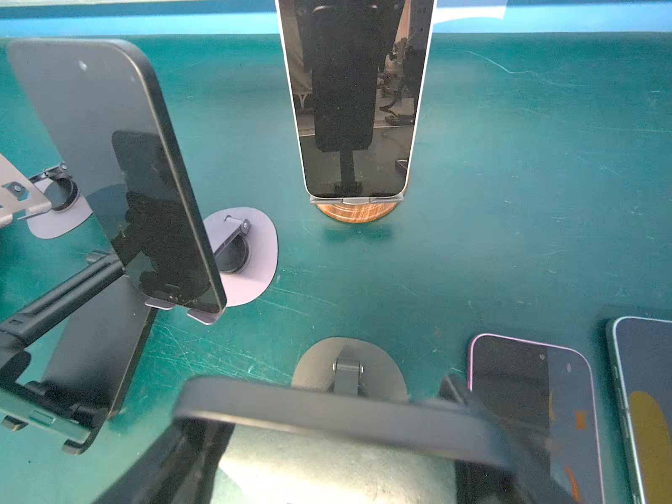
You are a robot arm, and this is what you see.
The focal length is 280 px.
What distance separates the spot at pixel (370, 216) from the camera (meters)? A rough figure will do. 0.24 meters.
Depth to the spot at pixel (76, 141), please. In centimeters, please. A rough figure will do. 13 centimeters.
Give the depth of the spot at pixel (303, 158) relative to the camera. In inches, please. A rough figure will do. 7 inches.
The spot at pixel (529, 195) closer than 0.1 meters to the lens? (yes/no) No.
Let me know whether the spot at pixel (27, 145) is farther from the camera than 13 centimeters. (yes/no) Yes.
